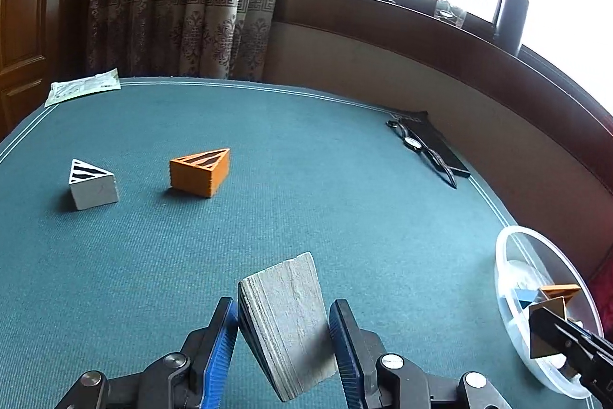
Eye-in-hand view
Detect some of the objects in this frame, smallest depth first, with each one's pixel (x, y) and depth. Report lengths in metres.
white triangular block: [80, 170]; 0.199 m
orange triangular block: [201, 174]; 0.232 m
eyeglasses: [409, 138]; 0.425 m

